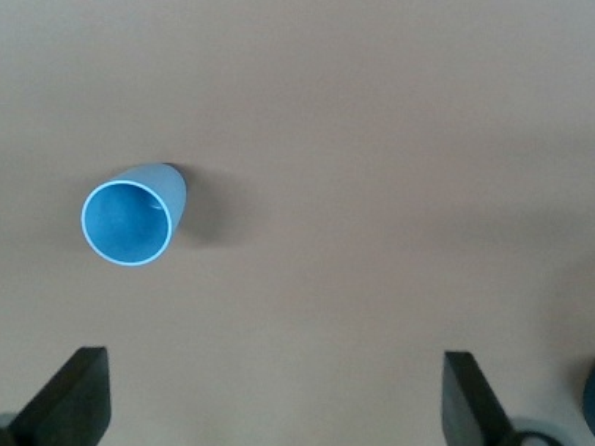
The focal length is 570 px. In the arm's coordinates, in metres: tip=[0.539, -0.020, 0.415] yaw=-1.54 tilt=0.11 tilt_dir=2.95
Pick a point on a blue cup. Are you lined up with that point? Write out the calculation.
Blue cup: pixel (131, 214)
Going straight down, the gripper lands at: (313, 126)
Gap right in the image ≈ -0.179 m
Gap up in the image ≈ -0.080 m
Image right, in the arm's axes = (cos(yaw), sin(yaw)) = (cos(-1.54), sin(-1.54)) = (0.031, -1.000)
Image up, in the arm's axes = (-sin(yaw), cos(yaw)) = (1.000, 0.031)
Move = gap right × image right + gap up × image up = -0.179 × (0.031, -1.000) + (-0.080) × (1.000, 0.031) = (-0.086, 0.177) m
Goal = tip + move = (0.539, -0.020) + (-0.086, 0.177) = (0.453, 0.157) m
Distance to move = √((-0.086)² + 0.177²) = 0.197 m
Lined up (within 0.02 m)? 0.197 ≥ 0.02, so no
